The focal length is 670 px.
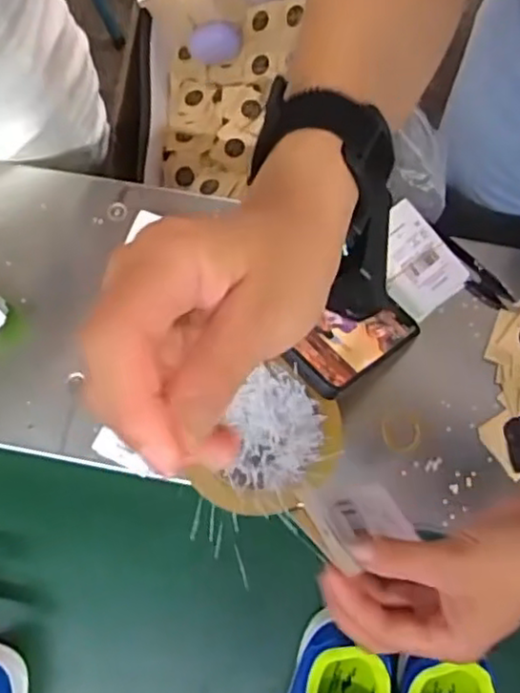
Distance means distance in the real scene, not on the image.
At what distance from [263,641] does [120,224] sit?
0.38 m

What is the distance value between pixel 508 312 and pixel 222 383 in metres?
0.40

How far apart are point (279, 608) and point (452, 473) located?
0.20 meters

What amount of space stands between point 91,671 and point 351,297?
1.343 feet

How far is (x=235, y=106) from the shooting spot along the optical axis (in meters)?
0.78

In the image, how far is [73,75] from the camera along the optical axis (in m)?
0.61

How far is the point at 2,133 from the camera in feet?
1.84

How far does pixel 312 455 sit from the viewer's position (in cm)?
40.4

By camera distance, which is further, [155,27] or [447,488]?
[155,27]

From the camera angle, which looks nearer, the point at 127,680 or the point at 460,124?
the point at 127,680

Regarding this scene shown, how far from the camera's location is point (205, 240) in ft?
0.67

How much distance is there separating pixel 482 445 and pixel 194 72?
570 mm

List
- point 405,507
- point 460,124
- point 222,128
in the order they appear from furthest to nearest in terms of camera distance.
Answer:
1. point 222,128
2. point 460,124
3. point 405,507

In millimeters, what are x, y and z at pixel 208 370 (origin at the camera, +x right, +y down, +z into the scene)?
(-14, 8, 195)

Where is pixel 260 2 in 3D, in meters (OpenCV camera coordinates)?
(0.004, -0.392, 0.798)

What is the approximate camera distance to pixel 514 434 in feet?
1.19

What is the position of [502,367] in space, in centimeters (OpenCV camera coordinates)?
(19.5, 1.8, 52.5)

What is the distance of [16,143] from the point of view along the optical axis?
0.58m

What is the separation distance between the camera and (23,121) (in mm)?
568

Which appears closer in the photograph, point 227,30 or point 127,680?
point 127,680

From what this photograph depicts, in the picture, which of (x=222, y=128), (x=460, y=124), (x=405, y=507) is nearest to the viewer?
(x=405, y=507)

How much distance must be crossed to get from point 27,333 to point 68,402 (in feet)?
0.23

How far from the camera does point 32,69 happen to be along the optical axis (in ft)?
1.85
